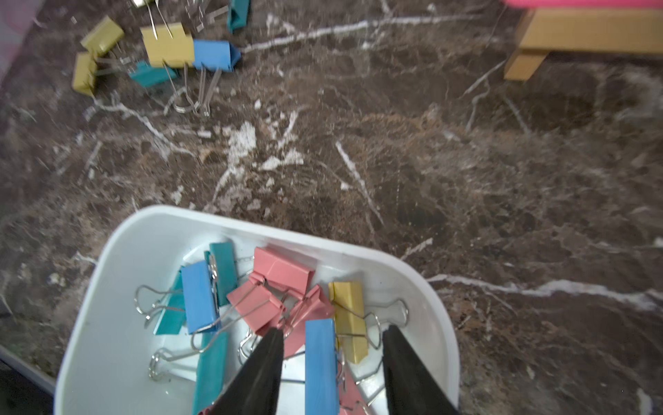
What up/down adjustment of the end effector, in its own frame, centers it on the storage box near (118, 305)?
Shift 57 mm down.

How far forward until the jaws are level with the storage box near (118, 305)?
Around 66 mm to go.

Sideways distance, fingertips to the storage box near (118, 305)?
From here, 166 mm left.

